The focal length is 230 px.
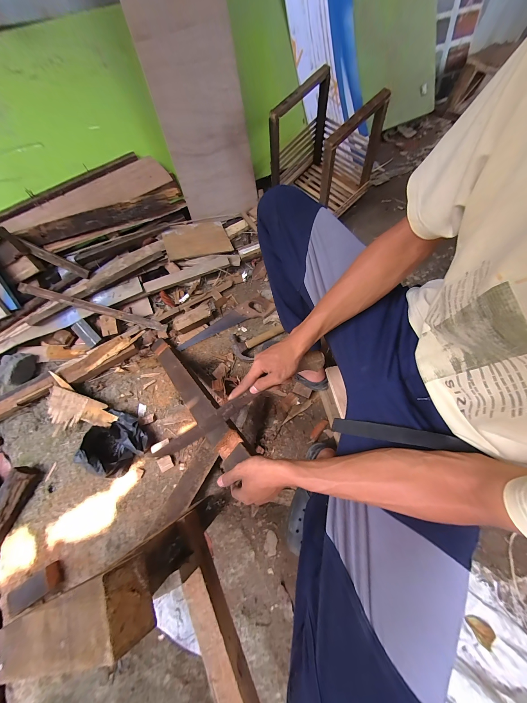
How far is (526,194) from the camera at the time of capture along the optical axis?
19.5 cm

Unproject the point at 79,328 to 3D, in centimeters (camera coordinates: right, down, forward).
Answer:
(-66.8, -8.4, 83.6)

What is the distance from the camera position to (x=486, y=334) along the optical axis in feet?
0.734

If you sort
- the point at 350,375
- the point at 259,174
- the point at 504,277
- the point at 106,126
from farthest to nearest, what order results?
the point at 259,174, the point at 106,126, the point at 350,375, the point at 504,277

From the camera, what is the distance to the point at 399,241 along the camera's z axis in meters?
0.350

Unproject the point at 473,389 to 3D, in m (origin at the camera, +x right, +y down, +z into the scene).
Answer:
(0.249, 0.045, 0.273)

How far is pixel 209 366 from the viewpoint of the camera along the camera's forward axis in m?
0.828

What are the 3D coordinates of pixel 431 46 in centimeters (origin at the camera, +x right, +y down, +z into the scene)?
(91.4, -165.8, 125.4)

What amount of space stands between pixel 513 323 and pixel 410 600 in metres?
0.311

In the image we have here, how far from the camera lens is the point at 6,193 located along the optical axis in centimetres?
80.4

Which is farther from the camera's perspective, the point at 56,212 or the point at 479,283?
the point at 56,212

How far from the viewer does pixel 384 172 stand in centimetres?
121.4

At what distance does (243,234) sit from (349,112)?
1011 millimetres

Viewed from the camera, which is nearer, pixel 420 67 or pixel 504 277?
pixel 504 277

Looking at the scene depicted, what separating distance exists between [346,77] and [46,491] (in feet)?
7.284

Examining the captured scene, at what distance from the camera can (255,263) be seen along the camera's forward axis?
98.3 cm

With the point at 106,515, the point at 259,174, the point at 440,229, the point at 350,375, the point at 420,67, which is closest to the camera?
the point at 440,229

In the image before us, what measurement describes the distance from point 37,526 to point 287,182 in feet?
5.126

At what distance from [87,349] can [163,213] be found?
2.004 feet

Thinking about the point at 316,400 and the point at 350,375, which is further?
the point at 316,400

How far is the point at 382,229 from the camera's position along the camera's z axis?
43.26 inches

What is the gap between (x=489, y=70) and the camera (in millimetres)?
1346

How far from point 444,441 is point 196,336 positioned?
0.752 meters
